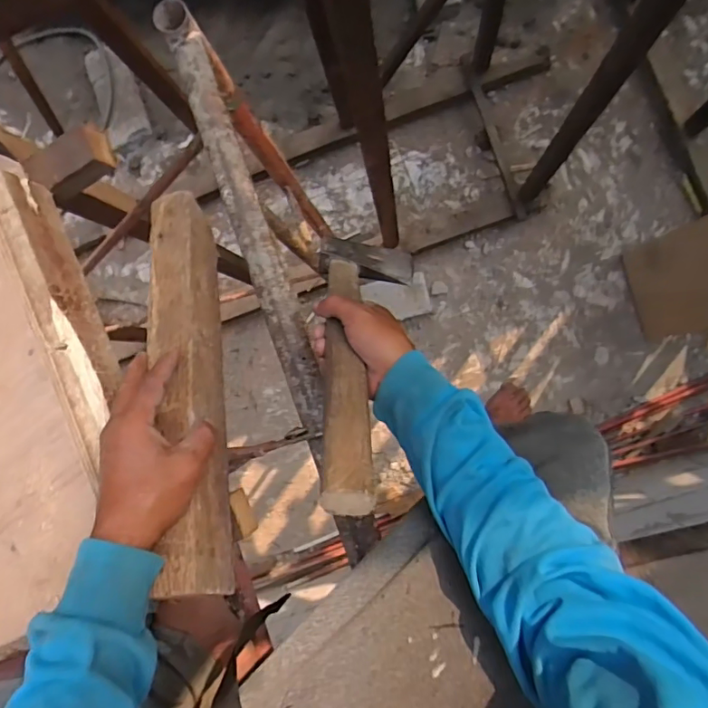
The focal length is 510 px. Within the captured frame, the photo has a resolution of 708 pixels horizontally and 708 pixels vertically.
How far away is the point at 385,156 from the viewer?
1.426 m

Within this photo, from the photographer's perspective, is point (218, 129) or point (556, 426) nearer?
point (556, 426)

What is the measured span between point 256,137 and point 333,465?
0.688 m

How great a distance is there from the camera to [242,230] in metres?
0.594

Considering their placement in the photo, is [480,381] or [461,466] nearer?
[461,466]

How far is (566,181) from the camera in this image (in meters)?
2.458

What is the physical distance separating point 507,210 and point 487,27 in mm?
772

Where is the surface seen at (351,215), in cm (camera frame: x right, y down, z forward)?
(-1.1, -69.1, 254.2)

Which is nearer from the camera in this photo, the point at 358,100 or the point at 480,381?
the point at 358,100

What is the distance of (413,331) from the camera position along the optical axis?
253.3cm

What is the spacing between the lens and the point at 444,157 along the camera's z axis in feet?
8.208

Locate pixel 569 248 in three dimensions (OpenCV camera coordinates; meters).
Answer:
(1.048, -0.514, 2.476)

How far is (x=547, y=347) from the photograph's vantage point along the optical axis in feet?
8.080

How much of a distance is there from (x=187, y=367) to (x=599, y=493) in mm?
379

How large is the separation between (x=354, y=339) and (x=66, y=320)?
0.249 m

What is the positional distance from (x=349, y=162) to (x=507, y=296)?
102.6 cm

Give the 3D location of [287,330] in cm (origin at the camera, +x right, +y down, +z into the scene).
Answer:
(-7.7, -2.8, 59.1)

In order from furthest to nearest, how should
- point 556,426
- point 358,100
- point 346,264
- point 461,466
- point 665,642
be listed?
point 358,100 > point 346,264 > point 556,426 > point 461,466 > point 665,642

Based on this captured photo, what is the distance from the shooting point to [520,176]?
248.4 cm

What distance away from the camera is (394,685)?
37.6 cm

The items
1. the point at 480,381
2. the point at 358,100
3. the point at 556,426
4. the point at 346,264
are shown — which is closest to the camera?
the point at 556,426

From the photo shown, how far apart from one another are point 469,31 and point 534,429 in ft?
8.603

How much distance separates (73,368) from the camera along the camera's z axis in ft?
1.416
